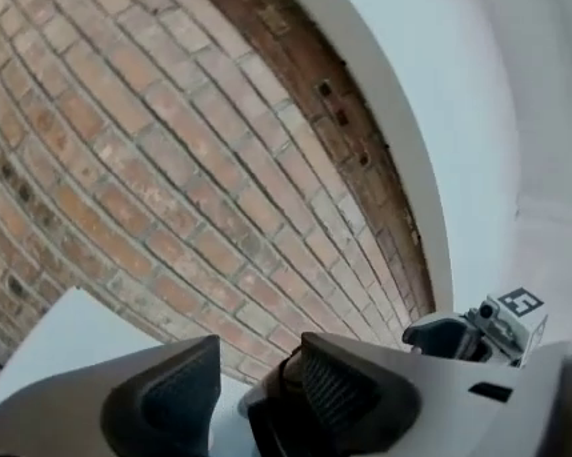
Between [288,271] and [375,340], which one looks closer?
[288,271]

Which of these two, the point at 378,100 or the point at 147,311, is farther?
the point at 378,100

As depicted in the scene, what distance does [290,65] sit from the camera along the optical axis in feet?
1.181

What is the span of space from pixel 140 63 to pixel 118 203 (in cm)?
25.3

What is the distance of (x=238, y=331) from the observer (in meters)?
0.419

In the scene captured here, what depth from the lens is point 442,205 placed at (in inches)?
18.04

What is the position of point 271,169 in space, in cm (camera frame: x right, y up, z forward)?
(-2.8, 11.6, 38.9)

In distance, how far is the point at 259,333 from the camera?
446mm

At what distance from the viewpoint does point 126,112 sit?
25.2 cm

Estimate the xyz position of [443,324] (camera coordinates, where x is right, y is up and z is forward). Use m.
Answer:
(0.214, -0.125, 0.224)

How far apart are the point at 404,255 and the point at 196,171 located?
2.241 ft

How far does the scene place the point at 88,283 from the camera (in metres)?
0.265

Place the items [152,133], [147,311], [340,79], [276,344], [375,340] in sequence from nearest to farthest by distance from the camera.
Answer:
1. [152,133]
2. [147,311]
3. [340,79]
4. [276,344]
5. [375,340]

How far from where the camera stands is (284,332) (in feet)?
1.576

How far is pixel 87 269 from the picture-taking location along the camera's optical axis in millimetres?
262

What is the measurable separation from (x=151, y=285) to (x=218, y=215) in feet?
0.613

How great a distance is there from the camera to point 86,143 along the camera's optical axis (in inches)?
9.05

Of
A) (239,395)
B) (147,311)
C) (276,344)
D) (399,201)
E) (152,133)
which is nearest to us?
(152,133)

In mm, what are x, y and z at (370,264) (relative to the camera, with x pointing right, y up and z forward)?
(249, -105, 579)

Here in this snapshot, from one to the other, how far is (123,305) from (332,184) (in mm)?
513

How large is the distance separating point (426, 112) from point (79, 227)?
0.705m

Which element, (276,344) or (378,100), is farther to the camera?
(276,344)

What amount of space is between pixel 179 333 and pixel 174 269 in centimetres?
14.8
